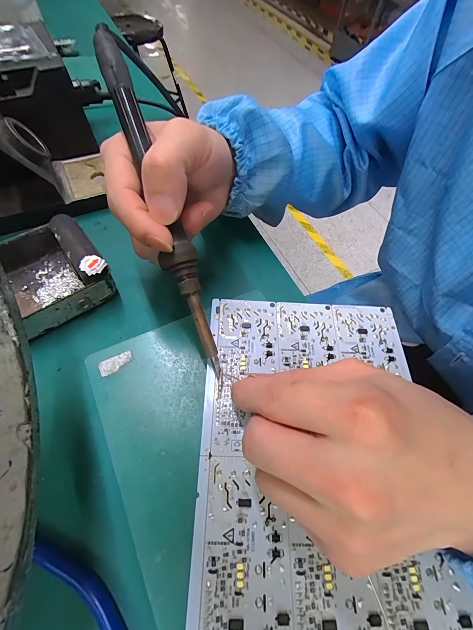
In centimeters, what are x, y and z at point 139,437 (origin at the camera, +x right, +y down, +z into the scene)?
(-6.1, 7.7, 17.6)

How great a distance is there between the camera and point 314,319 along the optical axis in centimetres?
20.6

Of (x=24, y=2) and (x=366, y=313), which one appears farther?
(x=24, y=2)

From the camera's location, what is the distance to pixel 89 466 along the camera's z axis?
17.8 centimetres

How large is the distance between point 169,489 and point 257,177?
0.734 ft

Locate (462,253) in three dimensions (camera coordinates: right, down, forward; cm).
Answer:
(18.1, -4.9, 22.4)

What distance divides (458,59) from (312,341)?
0.725ft

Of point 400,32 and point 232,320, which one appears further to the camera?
point 400,32

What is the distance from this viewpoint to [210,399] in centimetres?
17.4

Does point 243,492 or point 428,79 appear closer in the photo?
point 243,492

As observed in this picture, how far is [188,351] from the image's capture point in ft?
0.684

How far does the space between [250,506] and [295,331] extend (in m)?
0.110

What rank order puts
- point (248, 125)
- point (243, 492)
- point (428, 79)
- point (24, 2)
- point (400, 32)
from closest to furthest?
point (243, 492) → point (248, 125) → point (428, 79) → point (400, 32) → point (24, 2)

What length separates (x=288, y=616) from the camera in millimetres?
126

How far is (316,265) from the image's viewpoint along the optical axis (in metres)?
1.219

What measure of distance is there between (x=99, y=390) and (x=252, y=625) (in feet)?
0.487

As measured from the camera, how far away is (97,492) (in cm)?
16.9

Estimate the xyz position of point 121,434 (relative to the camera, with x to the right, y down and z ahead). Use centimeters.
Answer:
(-7.3, 7.6, 17.7)

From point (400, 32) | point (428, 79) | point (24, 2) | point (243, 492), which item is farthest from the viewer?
point (24, 2)

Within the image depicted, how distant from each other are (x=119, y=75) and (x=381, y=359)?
0.759ft

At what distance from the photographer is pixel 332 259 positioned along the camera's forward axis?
123.5 centimetres

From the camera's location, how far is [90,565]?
0.150 meters

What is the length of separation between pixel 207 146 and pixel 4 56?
0.233 m
